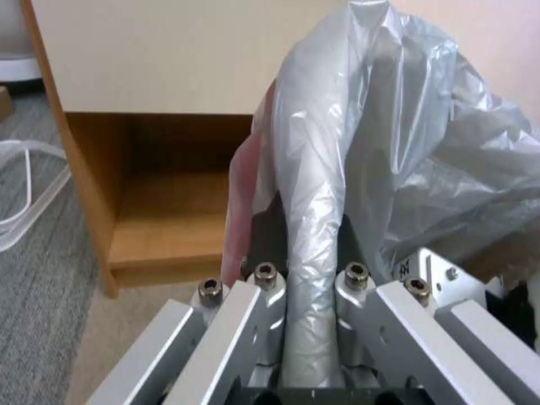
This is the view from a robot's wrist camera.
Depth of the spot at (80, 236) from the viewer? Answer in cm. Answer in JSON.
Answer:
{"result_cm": 57.4}
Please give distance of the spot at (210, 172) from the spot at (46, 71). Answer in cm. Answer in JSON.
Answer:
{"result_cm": 35.5}
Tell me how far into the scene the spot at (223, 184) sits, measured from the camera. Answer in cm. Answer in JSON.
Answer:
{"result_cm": 61.5}
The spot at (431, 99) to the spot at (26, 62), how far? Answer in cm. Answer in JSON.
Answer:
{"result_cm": 108.6}
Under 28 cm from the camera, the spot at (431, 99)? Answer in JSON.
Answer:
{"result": true}
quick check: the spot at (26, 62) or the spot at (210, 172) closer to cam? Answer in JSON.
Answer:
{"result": "spot at (210, 172)"}
